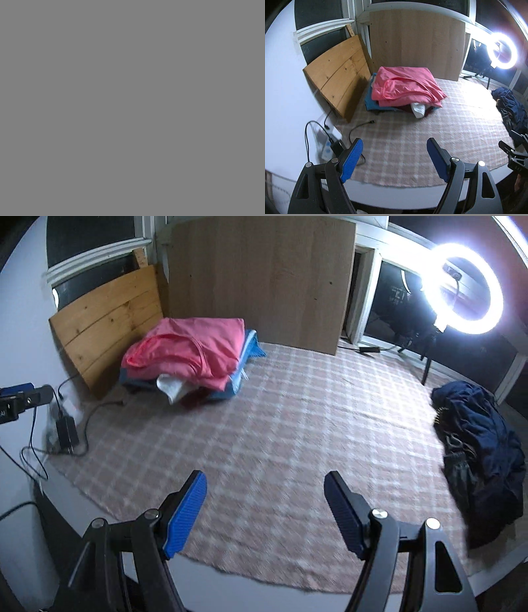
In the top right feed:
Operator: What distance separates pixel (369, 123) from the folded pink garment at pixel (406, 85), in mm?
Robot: 205 mm
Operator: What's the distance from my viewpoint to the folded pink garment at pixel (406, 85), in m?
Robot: 0.370 m
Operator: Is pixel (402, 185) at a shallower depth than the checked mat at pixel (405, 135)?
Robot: Yes
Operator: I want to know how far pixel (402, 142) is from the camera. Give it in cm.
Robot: 34.4 cm
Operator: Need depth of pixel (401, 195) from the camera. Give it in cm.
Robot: 23.0 cm
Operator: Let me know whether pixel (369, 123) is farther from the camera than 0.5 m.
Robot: No
